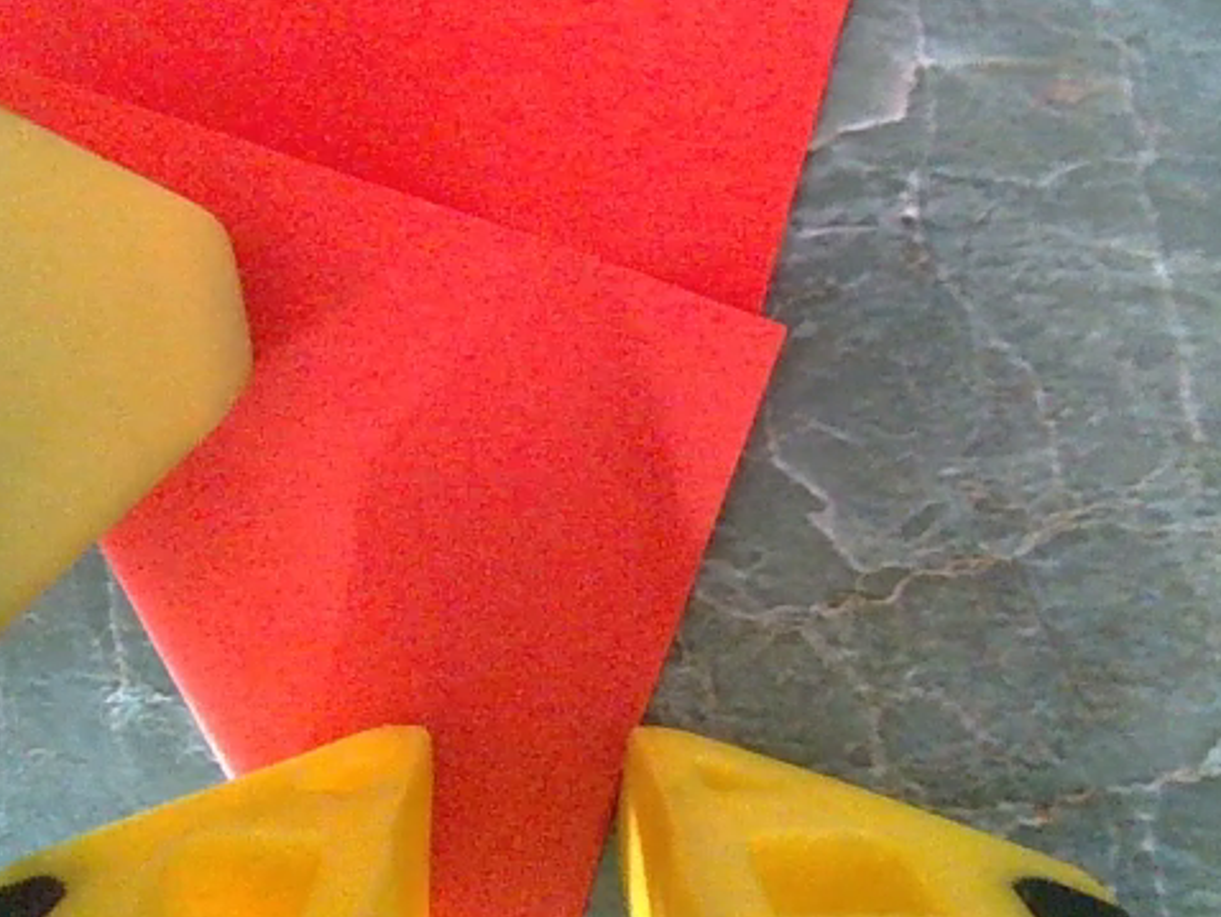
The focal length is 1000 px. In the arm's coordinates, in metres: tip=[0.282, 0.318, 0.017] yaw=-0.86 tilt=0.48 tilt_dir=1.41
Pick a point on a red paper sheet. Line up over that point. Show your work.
Red paper sheet: pixel (445, 522)
Spot straight below the gripper: (535, 773)
Gap right in the image ≈ -0.008 m
Gap up in the image ≈ 0.024 m
Image right, in the arm's axes = (cos(yaw), sin(yaw)) = (cos(-0.86), sin(-0.86)) = (0.652, -0.758)
Image up, in the arm's axes = (-sin(yaw), cos(yaw)) = (0.758, 0.652)
Move = gap right × image right + gap up × image up = -0.008 × (0.652, -0.758) + 0.024 × (0.758, 0.652) = (0.013, 0.022) m
Target = tip + move = (0.282, 0.318) + (0.013, 0.022) = (0.295, 0.340) m
Length of the move = √(0.013² + 0.022²) = 0.026 m
Lined up to begin with (within 0.02 m)? 0.026 ≥ 0.02, so no
